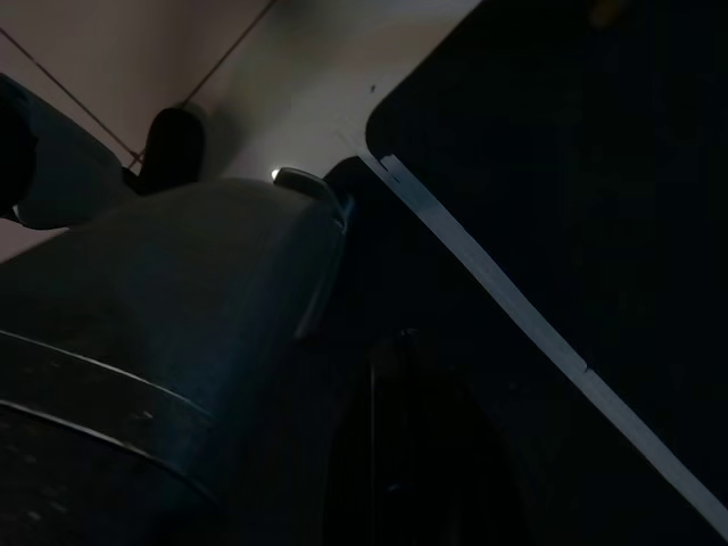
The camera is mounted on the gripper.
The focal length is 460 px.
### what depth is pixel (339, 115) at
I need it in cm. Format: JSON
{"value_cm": 59.3}

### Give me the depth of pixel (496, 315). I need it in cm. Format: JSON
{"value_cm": 56.4}

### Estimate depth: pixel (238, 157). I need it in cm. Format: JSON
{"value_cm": 60.3}

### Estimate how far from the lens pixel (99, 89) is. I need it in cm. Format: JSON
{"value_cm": 60.0}

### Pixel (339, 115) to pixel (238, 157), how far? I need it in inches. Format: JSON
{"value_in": 5.6}

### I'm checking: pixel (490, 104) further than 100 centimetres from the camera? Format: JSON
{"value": false}

